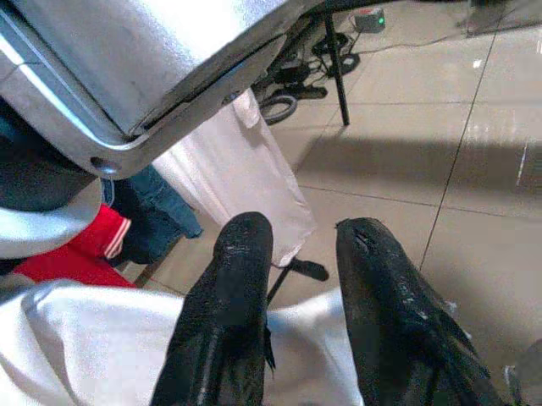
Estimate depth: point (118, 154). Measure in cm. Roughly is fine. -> ~10 centimeters
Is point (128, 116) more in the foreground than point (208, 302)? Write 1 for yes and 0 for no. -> 0
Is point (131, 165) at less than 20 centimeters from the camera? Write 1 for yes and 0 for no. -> 1
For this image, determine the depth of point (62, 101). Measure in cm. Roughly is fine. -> ~9 centimeters
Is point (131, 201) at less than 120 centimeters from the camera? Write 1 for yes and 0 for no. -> 1
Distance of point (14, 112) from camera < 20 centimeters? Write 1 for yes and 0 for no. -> 1
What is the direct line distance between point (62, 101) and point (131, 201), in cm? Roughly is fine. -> ~55 centimeters
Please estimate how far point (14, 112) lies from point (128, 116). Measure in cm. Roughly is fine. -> ~4 centimeters
